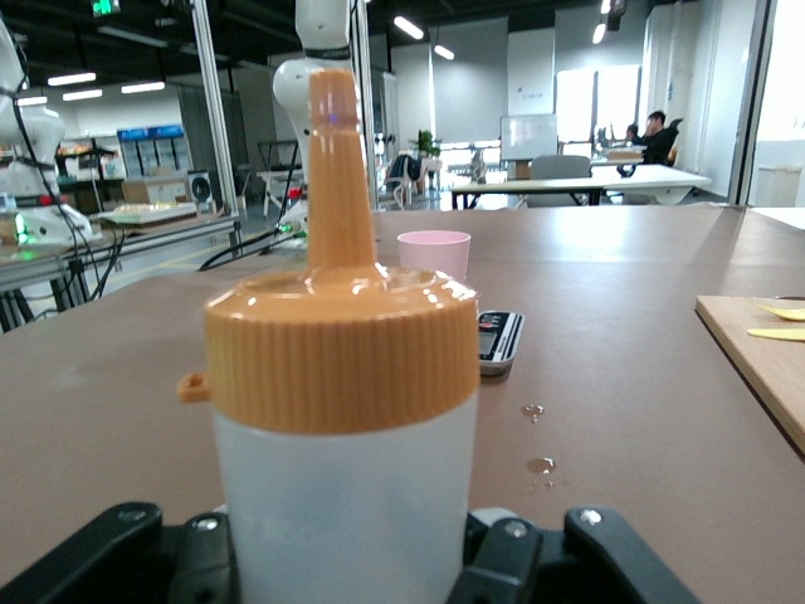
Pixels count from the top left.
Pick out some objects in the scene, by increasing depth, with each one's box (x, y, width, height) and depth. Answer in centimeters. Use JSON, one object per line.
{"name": "wooden cutting board", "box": [696, 296, 109, 157], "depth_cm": 40.8}
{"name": "pink cup", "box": [397, 230, 73, 51], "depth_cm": 47.4}
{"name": "yellow knife", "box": [748, 328, 57, 14], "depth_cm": 47.5}
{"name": "digital kitchen scale", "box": [478, 311, 47, 64], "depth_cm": 51.2}

